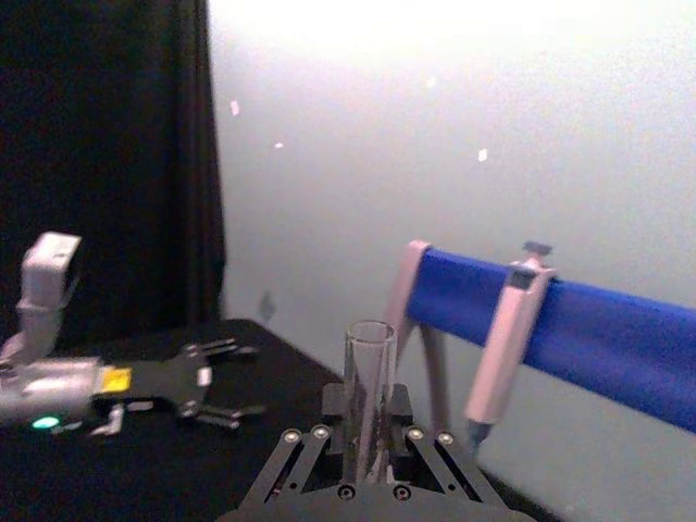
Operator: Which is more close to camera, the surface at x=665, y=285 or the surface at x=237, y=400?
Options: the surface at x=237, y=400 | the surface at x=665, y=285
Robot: the surface at x=665, y=285
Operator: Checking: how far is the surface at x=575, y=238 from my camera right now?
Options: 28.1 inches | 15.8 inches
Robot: 15.8 inches
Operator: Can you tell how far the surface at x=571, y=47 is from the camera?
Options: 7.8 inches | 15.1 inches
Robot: 15.1 inches
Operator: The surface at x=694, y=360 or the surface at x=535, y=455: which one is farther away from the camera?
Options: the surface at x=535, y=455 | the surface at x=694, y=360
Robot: the surface at x=535, y=455
